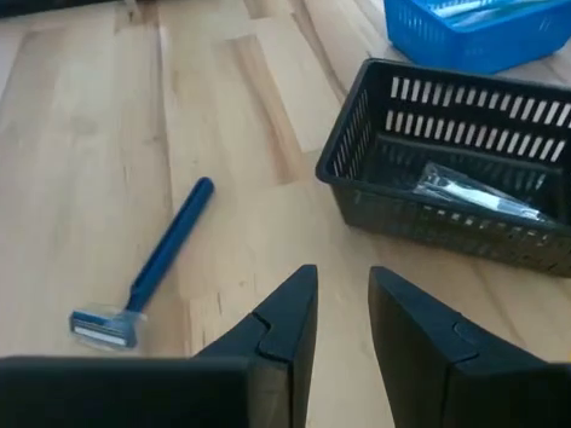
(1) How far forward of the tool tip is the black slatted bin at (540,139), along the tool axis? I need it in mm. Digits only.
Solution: 156
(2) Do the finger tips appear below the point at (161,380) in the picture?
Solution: no
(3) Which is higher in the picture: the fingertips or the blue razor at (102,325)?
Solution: the fingertips
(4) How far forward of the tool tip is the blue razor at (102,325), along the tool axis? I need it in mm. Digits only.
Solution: 63
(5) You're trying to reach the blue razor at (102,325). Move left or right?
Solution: left
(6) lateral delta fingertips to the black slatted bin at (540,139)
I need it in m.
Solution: right: 0.135
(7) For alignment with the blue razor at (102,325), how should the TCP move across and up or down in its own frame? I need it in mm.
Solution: left: 113 and down: 63
